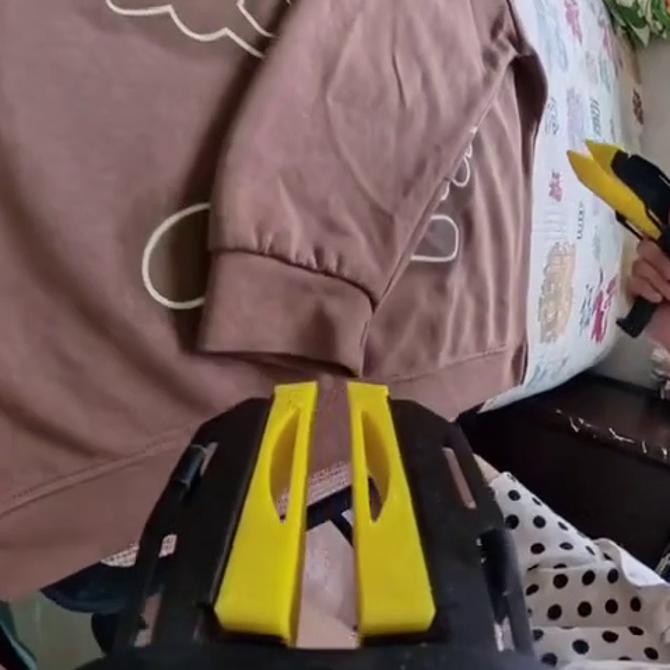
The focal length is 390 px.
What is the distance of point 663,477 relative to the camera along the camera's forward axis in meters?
0.775

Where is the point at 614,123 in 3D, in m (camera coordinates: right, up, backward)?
(0.891, 0.707, -0.976)

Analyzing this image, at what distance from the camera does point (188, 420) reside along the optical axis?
9.81 inches

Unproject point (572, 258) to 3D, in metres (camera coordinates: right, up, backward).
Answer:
(0.534, 0.184, -0.786)

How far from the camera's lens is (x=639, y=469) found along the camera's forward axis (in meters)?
0.821

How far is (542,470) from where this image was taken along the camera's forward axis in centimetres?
100.7

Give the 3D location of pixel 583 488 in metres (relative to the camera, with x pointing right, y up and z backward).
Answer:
(0.713, -0.420, -0.923)

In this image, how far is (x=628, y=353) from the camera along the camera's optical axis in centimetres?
141.4

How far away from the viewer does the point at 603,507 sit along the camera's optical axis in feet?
2.885

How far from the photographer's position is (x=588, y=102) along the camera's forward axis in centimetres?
77.0

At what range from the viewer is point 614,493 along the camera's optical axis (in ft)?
2.826

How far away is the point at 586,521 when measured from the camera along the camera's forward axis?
90.7 centimetres
